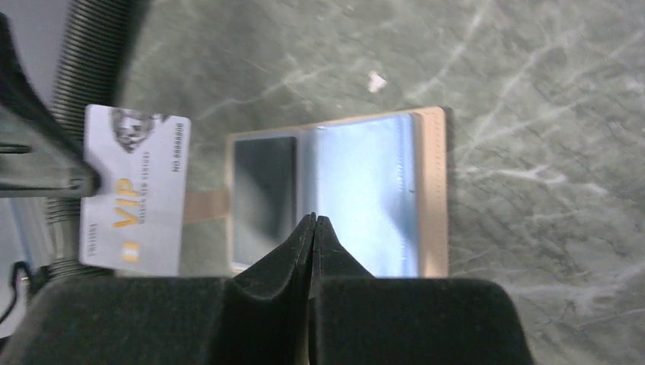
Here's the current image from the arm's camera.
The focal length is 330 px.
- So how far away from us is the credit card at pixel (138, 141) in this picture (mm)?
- 165 mm
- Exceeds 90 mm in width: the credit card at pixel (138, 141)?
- No
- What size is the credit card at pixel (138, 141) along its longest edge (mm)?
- 85 mm
